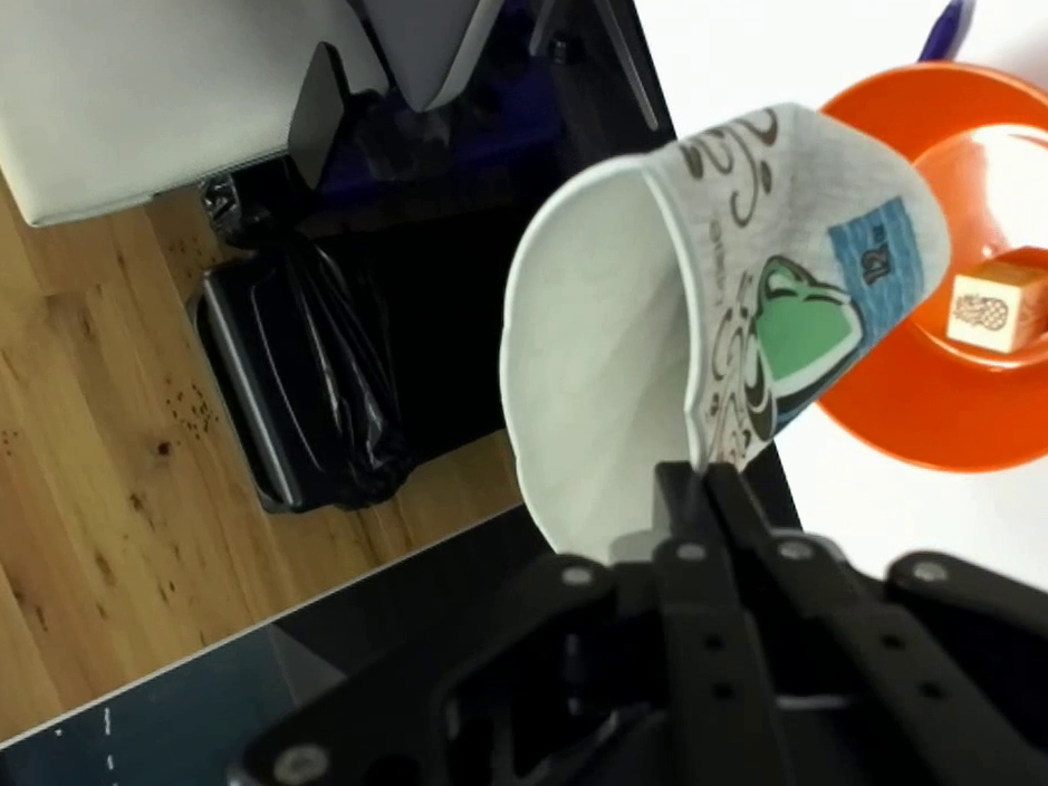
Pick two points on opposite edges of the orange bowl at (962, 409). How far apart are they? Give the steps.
True size ≈ 16.3 cm
Opposite edges: (984, 470), (987, 69)
Size in pixels = √((987 − 984)² + (470 − 69)²) = 401 px
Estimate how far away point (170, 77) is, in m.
1.13
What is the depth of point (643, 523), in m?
0.19
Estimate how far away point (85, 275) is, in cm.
152.1
